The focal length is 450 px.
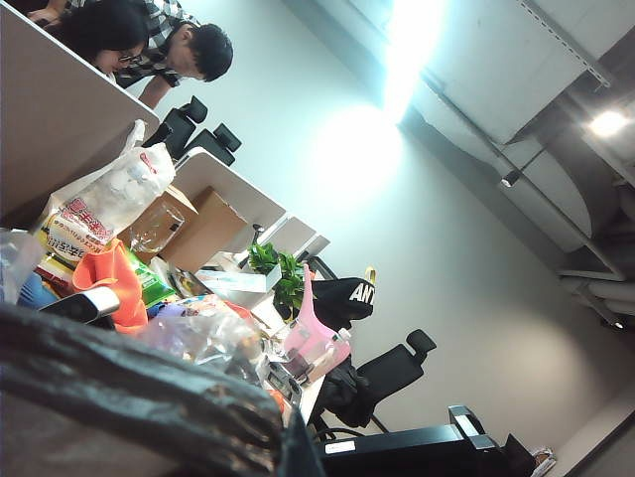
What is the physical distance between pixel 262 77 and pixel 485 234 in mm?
2900

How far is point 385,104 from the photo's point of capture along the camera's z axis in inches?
192.18

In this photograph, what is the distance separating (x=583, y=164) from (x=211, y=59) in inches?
129.32

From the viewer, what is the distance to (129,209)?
32.94 inches

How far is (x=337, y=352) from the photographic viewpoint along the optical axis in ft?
4.775

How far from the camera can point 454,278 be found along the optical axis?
188.11 inches

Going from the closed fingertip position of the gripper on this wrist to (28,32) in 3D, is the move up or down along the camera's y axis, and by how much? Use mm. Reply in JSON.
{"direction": "up", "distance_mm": 289}

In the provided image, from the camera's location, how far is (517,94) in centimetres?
331.7

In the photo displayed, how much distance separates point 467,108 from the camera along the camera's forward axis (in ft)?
13.171

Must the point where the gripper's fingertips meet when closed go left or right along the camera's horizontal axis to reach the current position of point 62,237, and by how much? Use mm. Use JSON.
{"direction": "left", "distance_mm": 424}

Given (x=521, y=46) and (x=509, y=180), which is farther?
(x=509, y=180)

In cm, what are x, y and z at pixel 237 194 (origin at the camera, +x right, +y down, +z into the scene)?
(-29.9, -15.4, 152.4)

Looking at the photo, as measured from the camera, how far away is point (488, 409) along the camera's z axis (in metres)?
4.665

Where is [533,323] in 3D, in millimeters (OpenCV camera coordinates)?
(2217, 893, 4841)

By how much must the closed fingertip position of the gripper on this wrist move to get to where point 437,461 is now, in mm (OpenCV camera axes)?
(105, 153, 296)

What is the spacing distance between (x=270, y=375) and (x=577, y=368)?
476.0 centimetres

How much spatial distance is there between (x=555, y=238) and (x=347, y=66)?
9.616 feet

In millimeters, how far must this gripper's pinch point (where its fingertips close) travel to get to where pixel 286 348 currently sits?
1294

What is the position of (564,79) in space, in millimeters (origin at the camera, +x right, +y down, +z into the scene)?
(1491, -1001, 2837)

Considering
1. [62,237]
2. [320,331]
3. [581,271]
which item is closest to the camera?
[62,237]

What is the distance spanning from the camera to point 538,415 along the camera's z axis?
474.0 cm

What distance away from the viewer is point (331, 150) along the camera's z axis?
4733 mm

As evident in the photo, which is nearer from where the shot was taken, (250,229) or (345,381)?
(250,229)

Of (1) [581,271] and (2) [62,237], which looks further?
(1) [581,271]

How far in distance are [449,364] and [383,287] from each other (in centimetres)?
104.6

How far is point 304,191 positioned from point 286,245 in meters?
1.789

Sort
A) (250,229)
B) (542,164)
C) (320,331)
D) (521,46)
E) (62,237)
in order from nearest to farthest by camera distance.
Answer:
1. (62,237)
2. (320,331)
3. (250,229)
4. (521,46)
5. (542,164)
